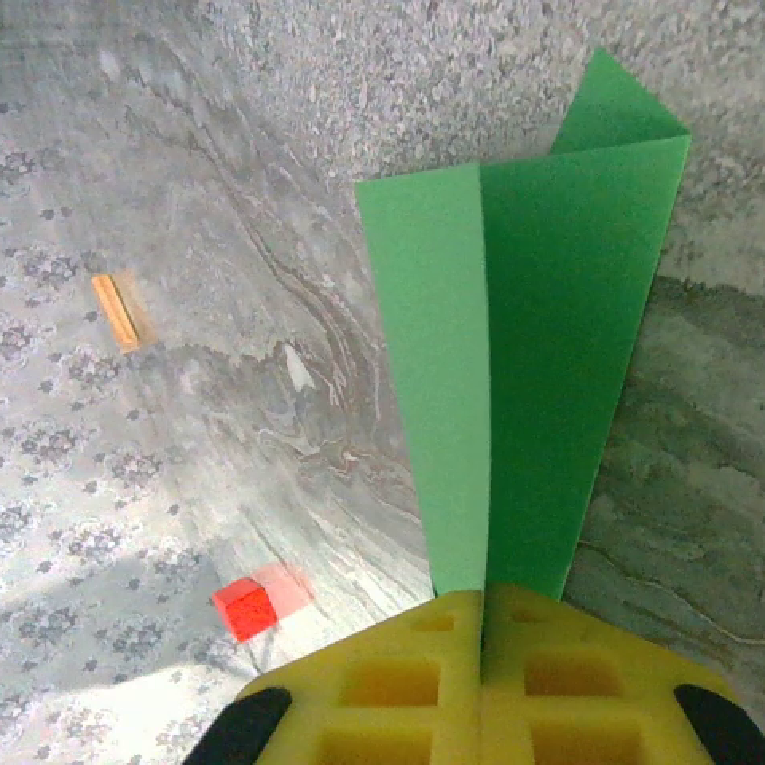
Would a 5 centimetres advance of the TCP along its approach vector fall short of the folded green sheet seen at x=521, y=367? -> nope
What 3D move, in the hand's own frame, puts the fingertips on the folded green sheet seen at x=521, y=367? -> right: 0.7 centimetres / up: 2.8 centimetres / forward: 3.1 centimetres
